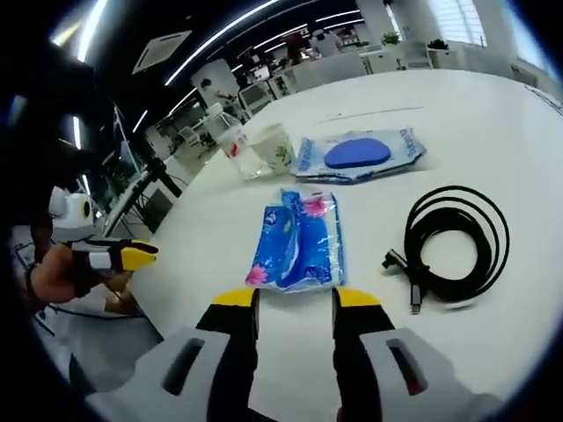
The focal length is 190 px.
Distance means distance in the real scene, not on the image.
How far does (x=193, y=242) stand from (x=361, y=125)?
427 millimetres

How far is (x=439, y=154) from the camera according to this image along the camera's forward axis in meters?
0.21

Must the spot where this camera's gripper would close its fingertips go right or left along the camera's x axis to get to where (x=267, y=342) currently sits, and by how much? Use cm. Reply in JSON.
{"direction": "left", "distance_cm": 3.3}

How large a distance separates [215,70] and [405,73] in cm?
519.4

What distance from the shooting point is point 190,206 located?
1.486ft

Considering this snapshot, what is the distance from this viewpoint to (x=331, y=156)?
0.976 ft

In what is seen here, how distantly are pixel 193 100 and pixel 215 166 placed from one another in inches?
197.96

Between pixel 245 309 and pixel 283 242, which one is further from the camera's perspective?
pixel 283 242

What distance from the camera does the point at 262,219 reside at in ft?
0.92

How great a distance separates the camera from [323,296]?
0.530 ft

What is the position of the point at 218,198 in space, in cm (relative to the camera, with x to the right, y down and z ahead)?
(-16.2, -1.8, 40.0)

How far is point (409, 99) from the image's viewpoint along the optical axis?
1.207ft

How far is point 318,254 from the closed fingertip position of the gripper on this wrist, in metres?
0.06

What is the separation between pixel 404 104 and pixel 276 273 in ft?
1.60

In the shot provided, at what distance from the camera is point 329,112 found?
49.2 cm

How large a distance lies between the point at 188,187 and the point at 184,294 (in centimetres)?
42.9

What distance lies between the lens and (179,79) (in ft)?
11.59

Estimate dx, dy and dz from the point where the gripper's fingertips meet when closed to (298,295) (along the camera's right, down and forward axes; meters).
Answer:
(-0.003, 0.036, 0.045)

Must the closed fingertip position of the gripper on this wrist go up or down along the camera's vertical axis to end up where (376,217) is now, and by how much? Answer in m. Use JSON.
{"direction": "up", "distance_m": 0.042}

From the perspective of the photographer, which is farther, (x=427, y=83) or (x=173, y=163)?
(x=173, y=163)

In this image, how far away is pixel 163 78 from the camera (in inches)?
119.00

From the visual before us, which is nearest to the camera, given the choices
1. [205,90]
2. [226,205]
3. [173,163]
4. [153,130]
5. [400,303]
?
[400,303]

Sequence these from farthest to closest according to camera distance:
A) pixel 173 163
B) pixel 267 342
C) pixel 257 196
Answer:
pixel 173 163 > pixel 257 196 > pixel 267 342

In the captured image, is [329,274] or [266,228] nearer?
[329,274]

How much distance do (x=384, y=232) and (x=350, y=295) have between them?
11.4cm

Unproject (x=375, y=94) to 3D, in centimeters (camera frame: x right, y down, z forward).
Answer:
(27.4, -36.1, 47.4)

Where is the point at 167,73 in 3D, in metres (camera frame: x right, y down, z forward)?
(-3.058, -3.322, 2.956)
